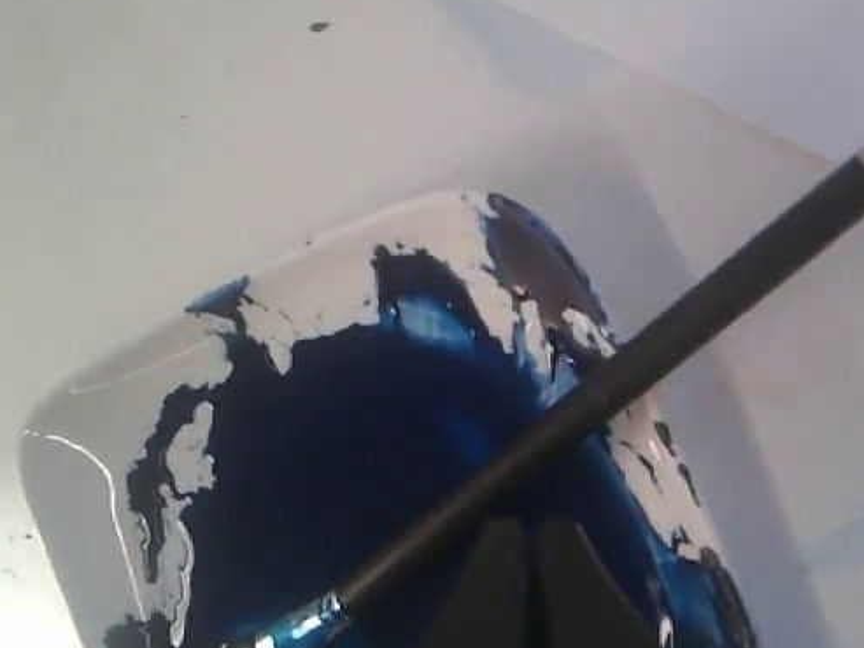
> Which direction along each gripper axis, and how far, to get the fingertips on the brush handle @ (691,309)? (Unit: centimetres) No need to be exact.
right 4, up 2 and forward 7
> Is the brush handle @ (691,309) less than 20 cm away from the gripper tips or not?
Yes.
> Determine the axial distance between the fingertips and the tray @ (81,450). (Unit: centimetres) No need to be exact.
18
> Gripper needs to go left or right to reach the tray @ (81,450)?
left
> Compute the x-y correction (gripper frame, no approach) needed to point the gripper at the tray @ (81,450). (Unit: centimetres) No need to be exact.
left 15 and down 6
